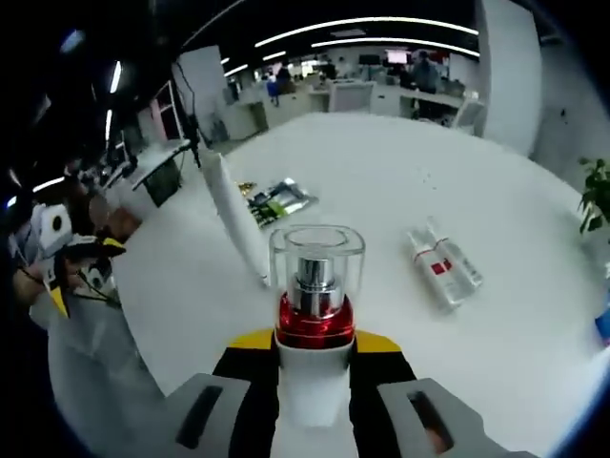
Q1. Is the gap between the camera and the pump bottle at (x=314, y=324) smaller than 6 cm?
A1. no

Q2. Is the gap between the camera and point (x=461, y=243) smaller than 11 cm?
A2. no

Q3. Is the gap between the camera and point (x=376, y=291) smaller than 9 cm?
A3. no

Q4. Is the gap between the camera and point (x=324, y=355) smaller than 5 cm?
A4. no

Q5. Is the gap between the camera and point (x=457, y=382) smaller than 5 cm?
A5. no

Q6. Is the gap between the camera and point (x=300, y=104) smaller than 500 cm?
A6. yes

